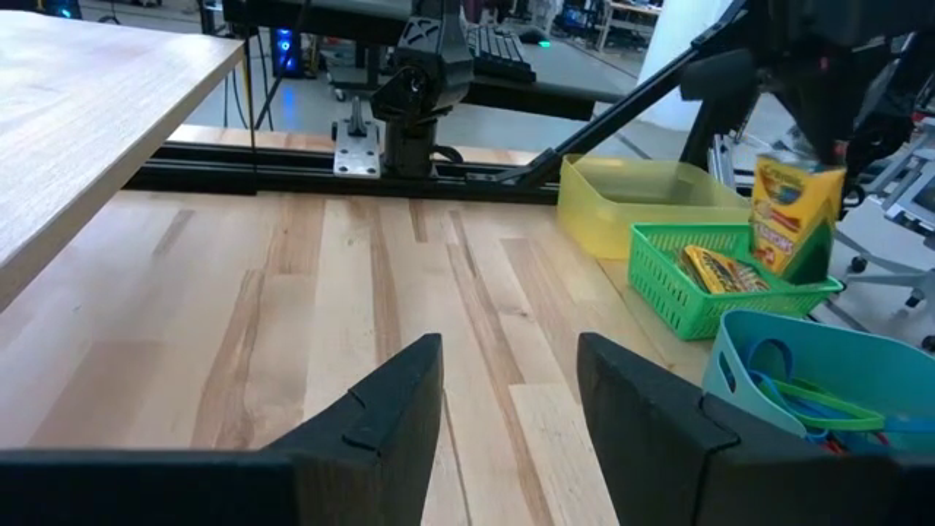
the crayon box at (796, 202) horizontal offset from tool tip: 25.6 centimetres right
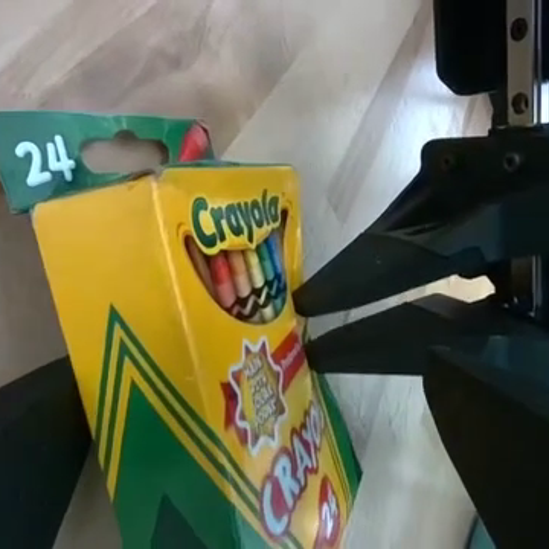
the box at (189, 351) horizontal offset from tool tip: 1.5 centimetres left
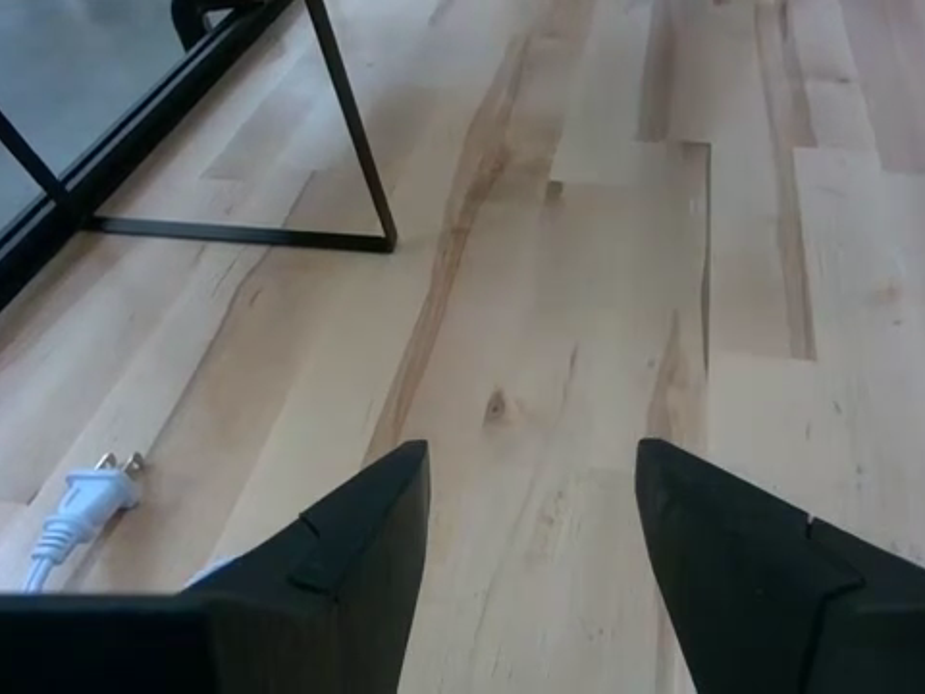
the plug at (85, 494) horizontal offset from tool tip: 15.8 centimetres left
